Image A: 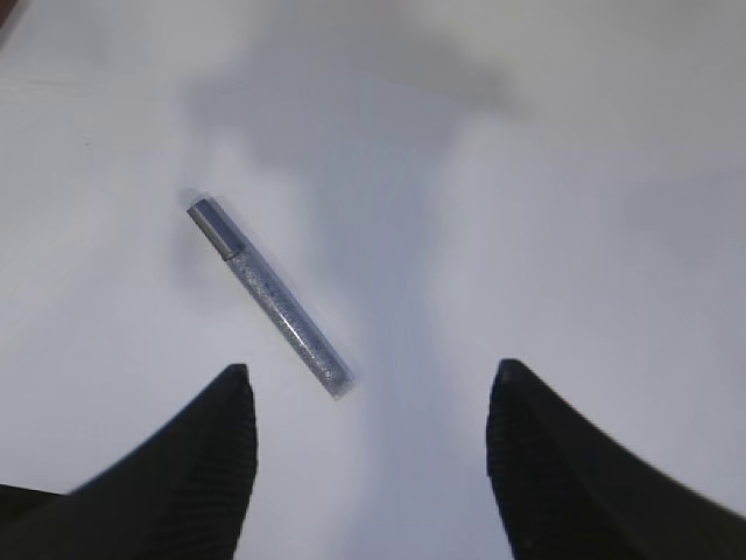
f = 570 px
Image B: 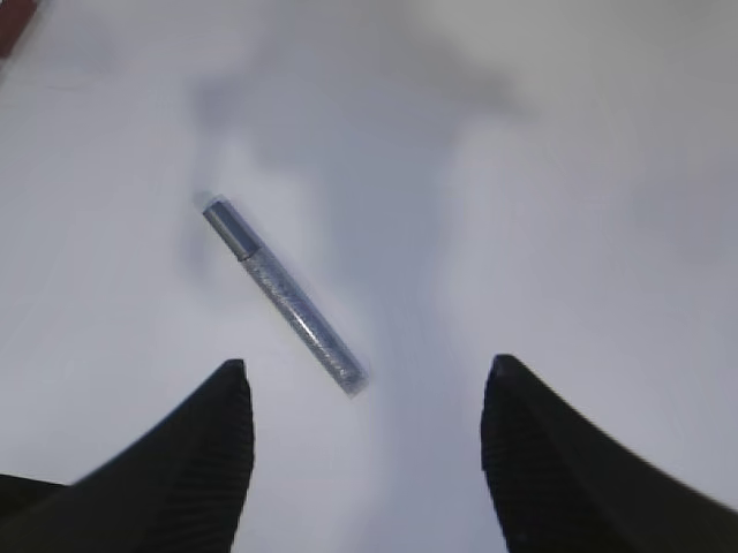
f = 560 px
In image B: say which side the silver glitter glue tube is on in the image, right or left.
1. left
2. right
1
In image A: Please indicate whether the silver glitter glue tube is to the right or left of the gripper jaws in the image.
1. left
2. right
1
